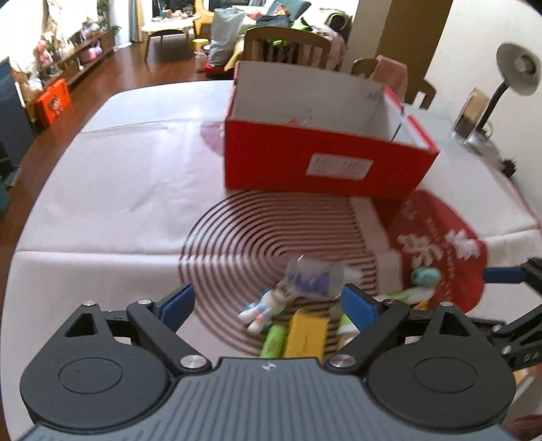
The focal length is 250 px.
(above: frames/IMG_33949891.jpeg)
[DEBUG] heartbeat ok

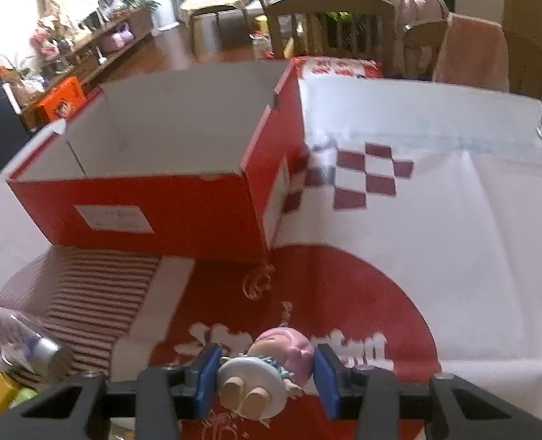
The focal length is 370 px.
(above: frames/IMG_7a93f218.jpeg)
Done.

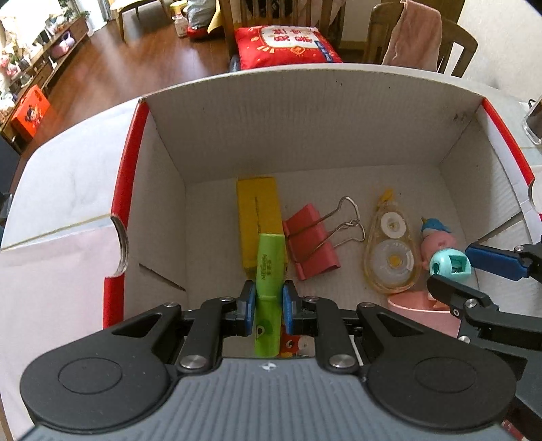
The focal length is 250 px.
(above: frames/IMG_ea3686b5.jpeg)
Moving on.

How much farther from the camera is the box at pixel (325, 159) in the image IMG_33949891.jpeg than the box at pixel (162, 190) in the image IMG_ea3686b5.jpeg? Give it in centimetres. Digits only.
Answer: 12.5
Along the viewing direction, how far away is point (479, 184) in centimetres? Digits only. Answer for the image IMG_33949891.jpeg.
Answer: 44.2
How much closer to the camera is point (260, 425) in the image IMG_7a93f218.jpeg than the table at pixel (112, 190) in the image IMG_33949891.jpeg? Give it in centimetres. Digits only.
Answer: 8.8
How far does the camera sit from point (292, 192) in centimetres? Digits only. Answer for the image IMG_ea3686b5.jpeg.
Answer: 22.1
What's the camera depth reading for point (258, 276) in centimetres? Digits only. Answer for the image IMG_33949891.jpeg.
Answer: 25.9
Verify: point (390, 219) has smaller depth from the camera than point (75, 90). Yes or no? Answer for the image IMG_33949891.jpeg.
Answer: yes
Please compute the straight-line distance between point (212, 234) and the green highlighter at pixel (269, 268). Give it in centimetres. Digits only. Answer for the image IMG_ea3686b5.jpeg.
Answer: 8.8
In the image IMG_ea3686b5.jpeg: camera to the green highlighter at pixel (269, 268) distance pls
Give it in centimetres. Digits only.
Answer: 13.4
